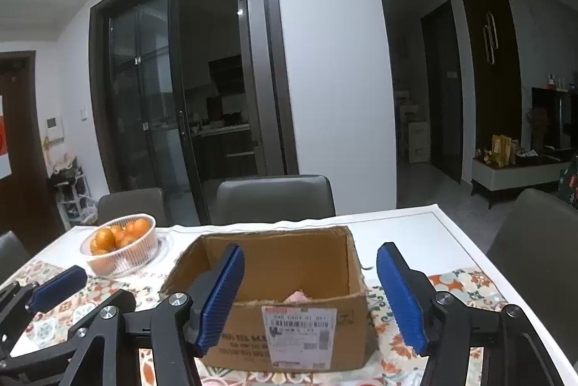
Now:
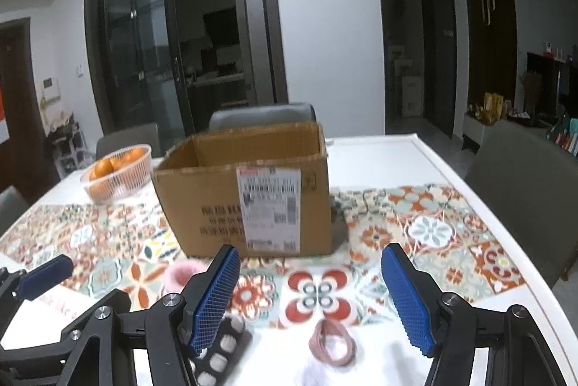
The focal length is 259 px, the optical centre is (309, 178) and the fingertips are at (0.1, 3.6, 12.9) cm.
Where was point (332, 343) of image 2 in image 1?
out of view
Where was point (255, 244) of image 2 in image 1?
[281, 364]
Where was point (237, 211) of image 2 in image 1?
[262, 340]
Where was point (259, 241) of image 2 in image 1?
[286, 362]
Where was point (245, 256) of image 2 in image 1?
[269, 372]
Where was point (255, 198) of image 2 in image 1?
[283, 331]
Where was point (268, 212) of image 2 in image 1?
[297, 341]
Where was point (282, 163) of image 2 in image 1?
[315, 303]
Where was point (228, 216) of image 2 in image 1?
[252, 343]
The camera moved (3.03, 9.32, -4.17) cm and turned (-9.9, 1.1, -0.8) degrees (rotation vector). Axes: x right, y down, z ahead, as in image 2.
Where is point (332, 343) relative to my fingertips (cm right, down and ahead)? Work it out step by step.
Match in image 1: out of view, so can't triangulate
Estimated depth ~ 23.1 cm
Right of the camera ~ 2.4 cm
Down from the camera ~ 17.2 cm
Offset = (right, down, depth) - fingertips = (2.4, 17.2, 23.1) - (0.1, 3.6, 12.9) = (2.3, 13.6, 10.2) cm
Between the fingers? no
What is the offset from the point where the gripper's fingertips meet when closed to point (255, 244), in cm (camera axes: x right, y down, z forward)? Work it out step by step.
Match in image 1: (281, 364)
Lens distortion: too large to triangulate
Estimated depth ~ 33.9 cm
Right of the camera ~ -7.4 cm
Down from the camera ~ 8.9 cm
Offset = (right, down, depth) - fingertips = (-7.4, 8.9, 33.9) - (0.1, 3.6, 12.9) = (-7.5, 5.3, 21.0) cm
Between the fingers? no
